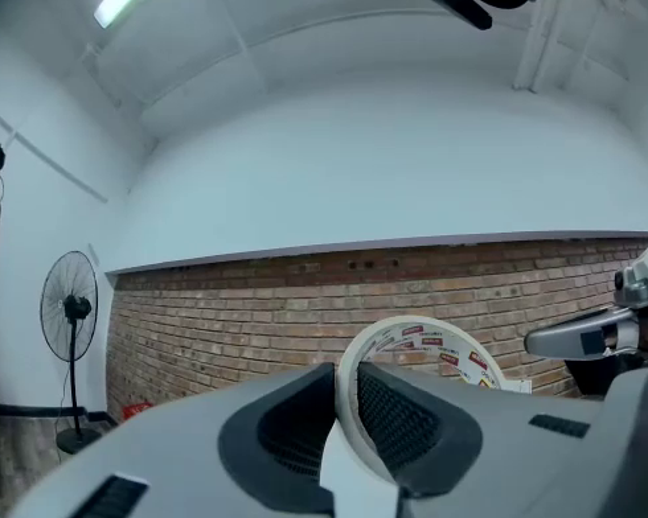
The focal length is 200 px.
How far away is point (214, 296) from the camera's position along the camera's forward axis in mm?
1128

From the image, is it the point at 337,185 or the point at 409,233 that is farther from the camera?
the point at 337,185

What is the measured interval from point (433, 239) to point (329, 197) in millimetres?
513

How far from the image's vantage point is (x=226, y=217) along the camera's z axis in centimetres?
110.5

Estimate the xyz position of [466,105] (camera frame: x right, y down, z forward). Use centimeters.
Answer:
(92.3, -107.1, 95.5)

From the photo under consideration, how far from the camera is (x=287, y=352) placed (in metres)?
0.882

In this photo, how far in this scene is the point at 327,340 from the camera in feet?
2.786

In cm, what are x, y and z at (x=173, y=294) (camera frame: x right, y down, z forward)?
(-106.0, 23.7, 125.7)

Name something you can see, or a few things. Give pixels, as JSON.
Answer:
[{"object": "tape", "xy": [413, 346]}]

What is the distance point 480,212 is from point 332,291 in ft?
2.519

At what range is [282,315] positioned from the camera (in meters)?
0.956

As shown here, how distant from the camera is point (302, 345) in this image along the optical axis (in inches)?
34.39

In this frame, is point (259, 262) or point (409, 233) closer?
point (409, 233)

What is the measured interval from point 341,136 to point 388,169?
1.304 ft

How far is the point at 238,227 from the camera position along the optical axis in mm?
1045

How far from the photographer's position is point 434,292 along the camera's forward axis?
78.4cm

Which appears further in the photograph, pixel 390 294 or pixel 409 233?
pixel 390 294

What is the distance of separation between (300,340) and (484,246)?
0.990 meters
